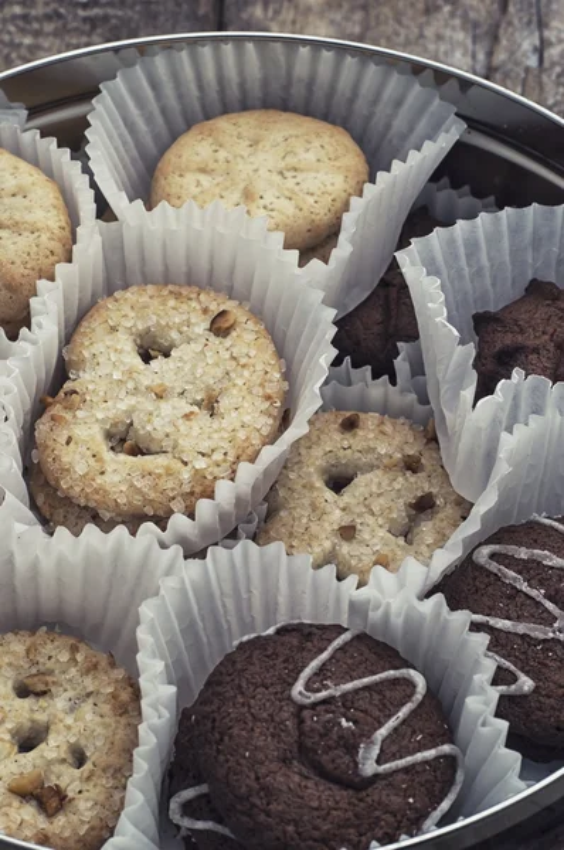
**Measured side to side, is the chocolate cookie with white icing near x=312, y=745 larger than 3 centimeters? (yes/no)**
Yes

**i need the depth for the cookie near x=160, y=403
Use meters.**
0.379 meters

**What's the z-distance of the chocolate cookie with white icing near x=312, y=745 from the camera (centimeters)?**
33.2 centimeters

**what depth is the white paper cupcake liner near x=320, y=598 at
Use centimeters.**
35.6 centimeters

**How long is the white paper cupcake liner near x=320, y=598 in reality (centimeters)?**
6.9 centimeters

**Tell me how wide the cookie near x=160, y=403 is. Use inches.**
1.9 inches

